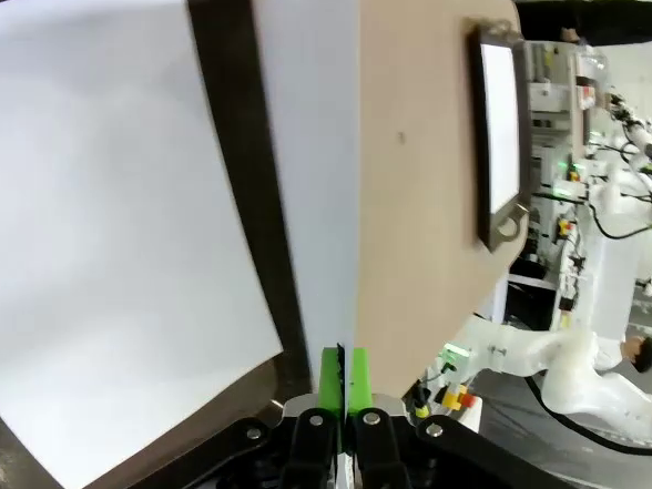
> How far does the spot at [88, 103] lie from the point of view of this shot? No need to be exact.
About 19 centimeters from the camera.
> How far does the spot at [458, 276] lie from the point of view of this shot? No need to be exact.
About 62 centimeters from the camera.
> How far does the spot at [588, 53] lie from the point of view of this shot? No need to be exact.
About 178 centimeters from the camera.
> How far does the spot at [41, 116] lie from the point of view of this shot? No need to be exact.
About 17 centimeters from the camera.
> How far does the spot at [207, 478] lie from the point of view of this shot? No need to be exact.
About 9 centimeters from the camera.
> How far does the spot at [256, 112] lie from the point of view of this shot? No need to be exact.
About 26 centimeters from the camera.
